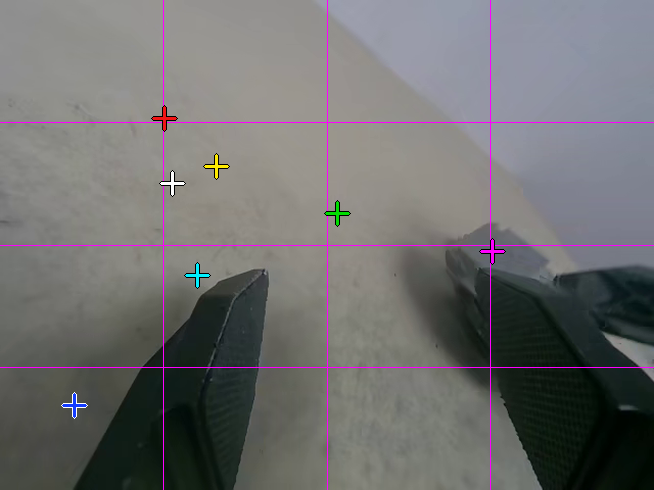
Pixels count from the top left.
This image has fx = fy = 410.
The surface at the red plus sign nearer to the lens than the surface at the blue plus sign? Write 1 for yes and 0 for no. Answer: 0
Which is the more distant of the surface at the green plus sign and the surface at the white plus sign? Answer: The surface at the green plus sign.
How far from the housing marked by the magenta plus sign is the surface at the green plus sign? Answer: 7.8 cm.
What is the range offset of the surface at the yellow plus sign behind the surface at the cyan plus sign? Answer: 4.0 cm.
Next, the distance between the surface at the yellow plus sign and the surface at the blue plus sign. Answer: 10.9 cm.
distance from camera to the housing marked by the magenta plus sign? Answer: 19.0 cm.
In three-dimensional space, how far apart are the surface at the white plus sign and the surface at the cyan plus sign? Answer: 4.1 cm.
